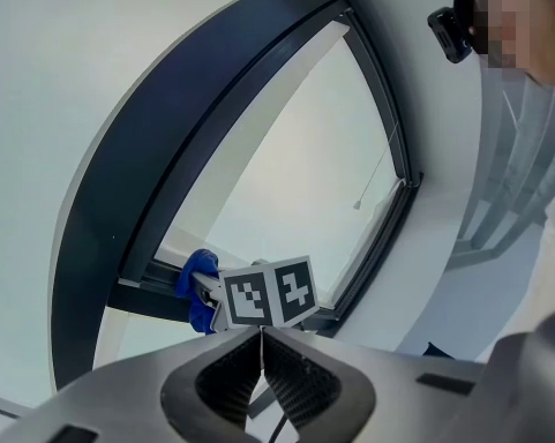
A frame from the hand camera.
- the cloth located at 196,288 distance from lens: 9 inches
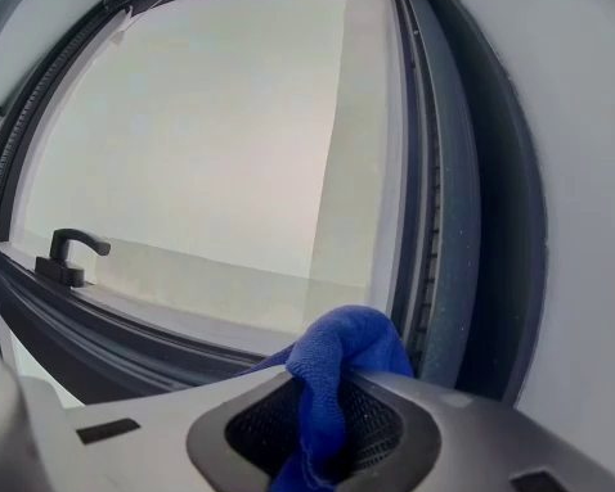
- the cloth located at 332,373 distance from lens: 3 inches
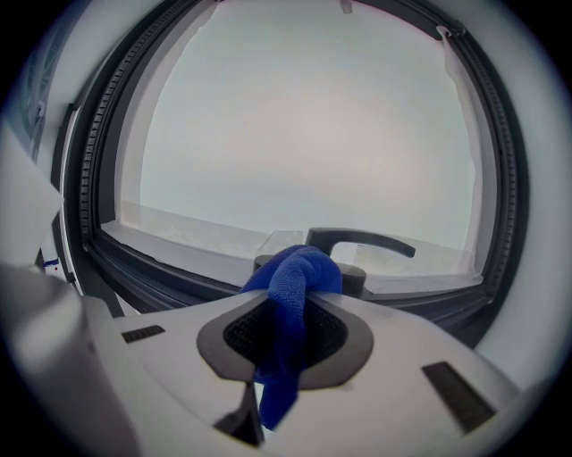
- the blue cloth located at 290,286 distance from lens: 3 inches
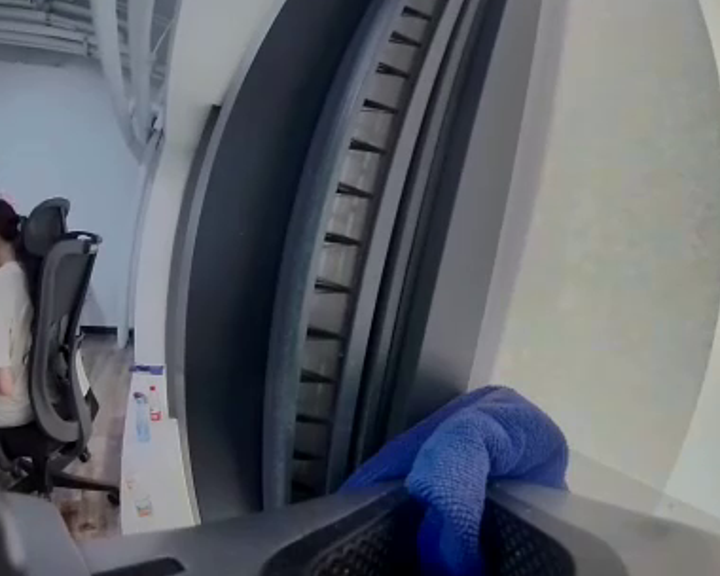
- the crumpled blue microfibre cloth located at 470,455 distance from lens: 3 inches
